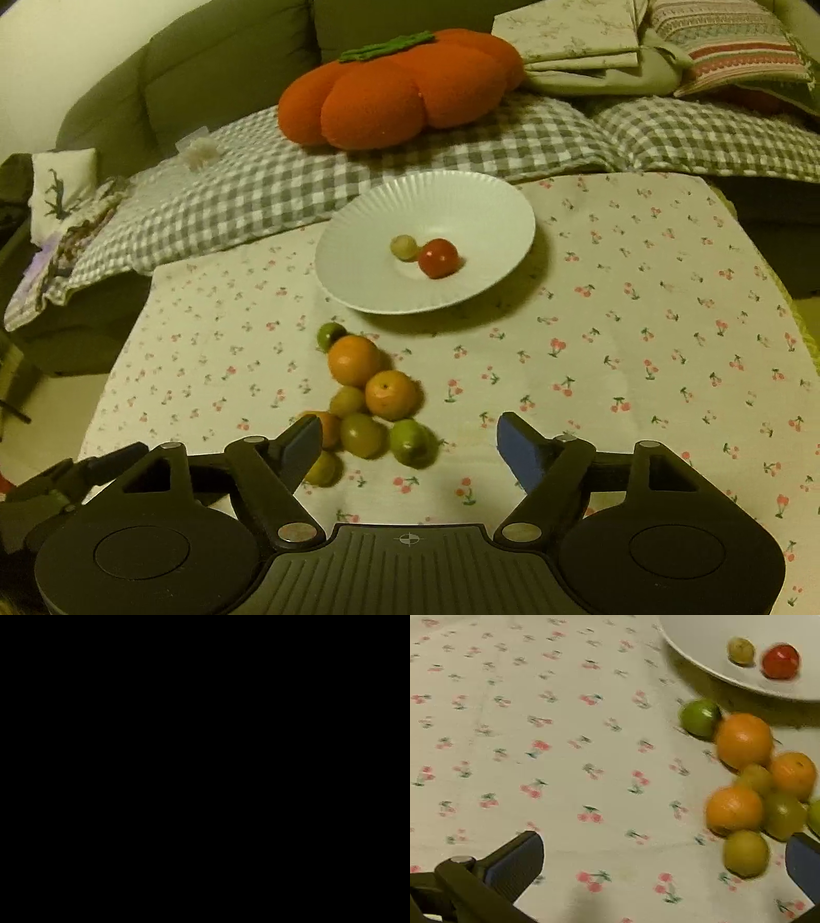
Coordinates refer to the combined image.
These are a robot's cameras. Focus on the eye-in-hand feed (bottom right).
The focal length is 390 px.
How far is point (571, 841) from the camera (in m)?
0.220
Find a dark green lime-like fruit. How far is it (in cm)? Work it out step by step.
Pixel: (700, 716)
Opposite edges: (691, 736), (706, 699)
Size in the image = sqrt((706 - 691)^2 + (736 - 699)^2) = 40 px
True size ≈ 2.9 cm
Distance from the camera = focal length * true size / size in the image = 390 * 2.9 / 40 = 28.3 cm
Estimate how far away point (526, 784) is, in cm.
24.4
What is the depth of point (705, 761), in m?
0.274
